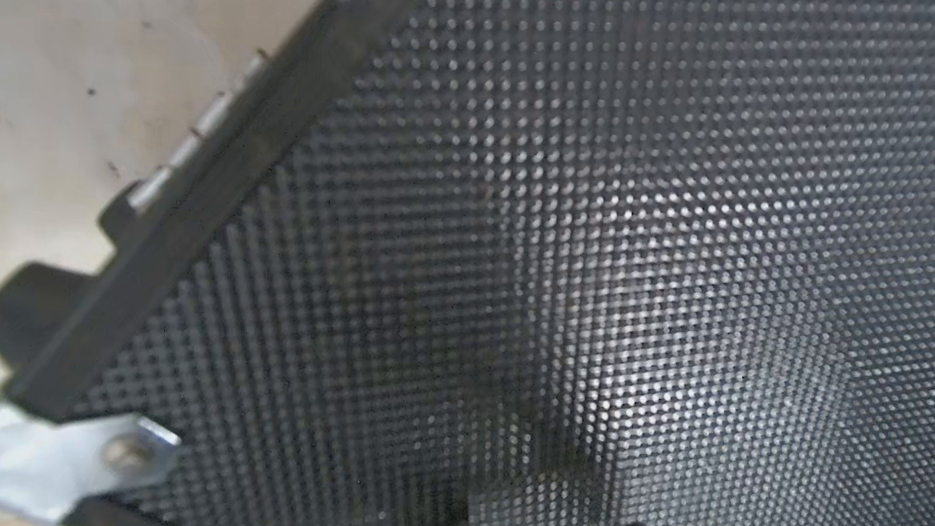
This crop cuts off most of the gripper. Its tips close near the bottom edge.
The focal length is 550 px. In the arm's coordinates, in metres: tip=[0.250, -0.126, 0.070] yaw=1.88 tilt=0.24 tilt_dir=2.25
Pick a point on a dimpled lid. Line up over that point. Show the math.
Dimpled lid: pixel (745, 132)
Spot straight below the gripper: (519, 523)
Gap right in the image ~ 0.030 m
Gap up in the image ~ 0.064 m
Image right, in the arm's axes = (cos(yaw), sin(yaw)) = (cos(1.88), sin(1.88)) = (-0.304, 0.953)
Image up, in the arm's axes = (-sin(yaw), cos(yaw)) = (-0.953, -0.304)
Move = gap right * image right + gap up * image up = 0.030 * (-0.304, 0.953) + 0.064 * (-0.953, -0.304) = (-0.070, 0.009) m
New position = tip + move = (0.250, -0.126) + (-0.070, 0.009) = (0.180, -0.117) m
Length of the move = sqrt((-0.070)**2 + 0.009**2) = 0.071 m
Already lined up (within 0.02 m)? 0.071 >= 0.02, so no
